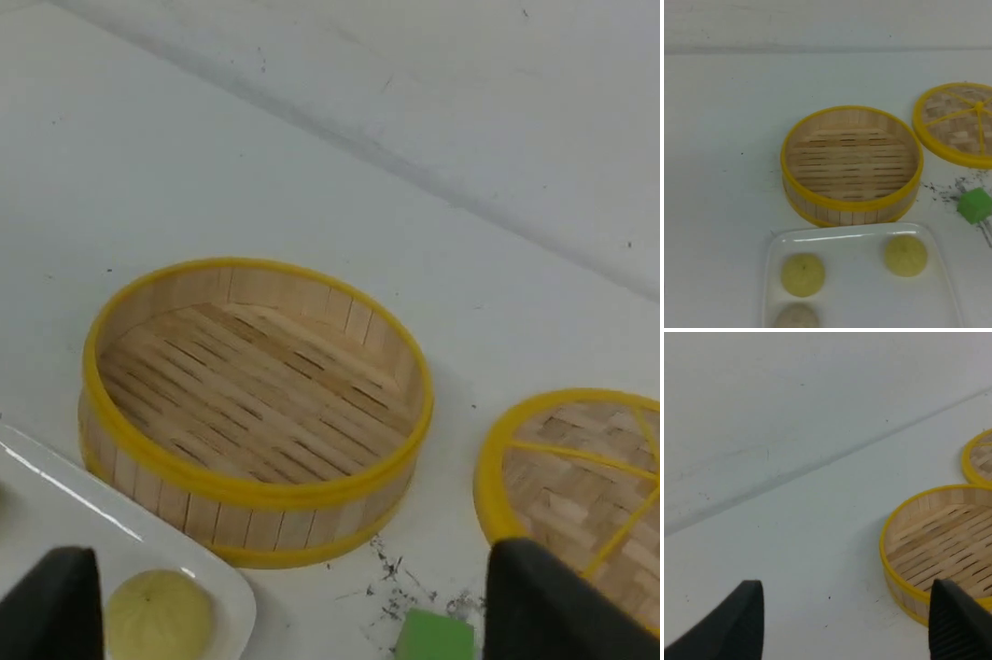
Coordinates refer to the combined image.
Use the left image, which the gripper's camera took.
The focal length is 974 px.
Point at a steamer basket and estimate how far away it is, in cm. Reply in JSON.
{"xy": [234, 518], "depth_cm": 54.6}
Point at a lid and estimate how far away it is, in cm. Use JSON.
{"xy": [652, 528], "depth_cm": 59.2}
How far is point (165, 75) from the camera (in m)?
1.054
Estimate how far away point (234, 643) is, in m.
0.511
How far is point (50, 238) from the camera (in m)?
0.790
